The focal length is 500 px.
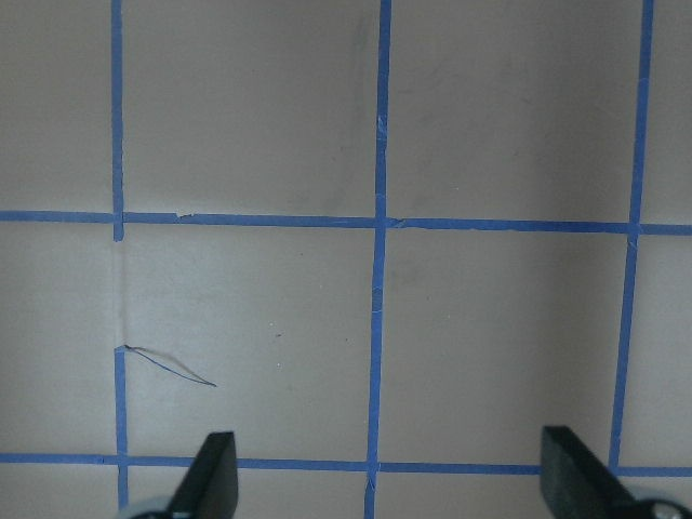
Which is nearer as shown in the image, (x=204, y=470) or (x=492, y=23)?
(x=204, y=470)

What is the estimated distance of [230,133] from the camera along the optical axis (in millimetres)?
464

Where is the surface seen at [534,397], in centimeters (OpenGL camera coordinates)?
(18.1, -13.4, -48.9)

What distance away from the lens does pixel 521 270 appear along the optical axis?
0.477m

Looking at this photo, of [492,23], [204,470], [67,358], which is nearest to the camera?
[204,470]

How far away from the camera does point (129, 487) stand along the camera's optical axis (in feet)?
1.633

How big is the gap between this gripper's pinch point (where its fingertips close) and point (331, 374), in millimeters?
332

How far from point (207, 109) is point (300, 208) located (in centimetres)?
12.3

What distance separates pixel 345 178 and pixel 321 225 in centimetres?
4.9

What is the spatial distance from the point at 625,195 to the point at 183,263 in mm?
421

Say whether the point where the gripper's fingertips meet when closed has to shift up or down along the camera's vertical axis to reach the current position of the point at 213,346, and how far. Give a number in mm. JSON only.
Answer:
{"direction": "down", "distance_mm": 26}

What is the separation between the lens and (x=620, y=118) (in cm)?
46.3

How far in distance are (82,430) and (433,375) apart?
347 mm

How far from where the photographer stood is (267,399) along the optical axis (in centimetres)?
48.9

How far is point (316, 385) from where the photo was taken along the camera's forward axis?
1.601ft

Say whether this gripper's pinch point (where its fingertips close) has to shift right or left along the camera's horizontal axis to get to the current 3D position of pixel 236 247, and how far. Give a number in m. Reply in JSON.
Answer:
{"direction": "left", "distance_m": 0.117}

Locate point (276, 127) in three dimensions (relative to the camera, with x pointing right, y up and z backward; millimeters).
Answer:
(-66, 122, -464)

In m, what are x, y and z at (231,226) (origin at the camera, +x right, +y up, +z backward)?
(-0.109, 0.031, -0.473)

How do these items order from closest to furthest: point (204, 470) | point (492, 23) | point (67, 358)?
point (204, 470), point (492, 23), point (67, 358)

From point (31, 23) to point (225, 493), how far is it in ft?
1.628

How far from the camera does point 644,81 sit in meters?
0.460

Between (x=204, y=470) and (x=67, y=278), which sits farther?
(x=67, y=278)

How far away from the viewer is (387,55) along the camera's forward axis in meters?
0.458

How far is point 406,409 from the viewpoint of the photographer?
0.490m

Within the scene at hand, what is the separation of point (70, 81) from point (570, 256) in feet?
1.614

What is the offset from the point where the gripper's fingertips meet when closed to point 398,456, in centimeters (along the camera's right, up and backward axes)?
(3.8, -13.6, -33.5)
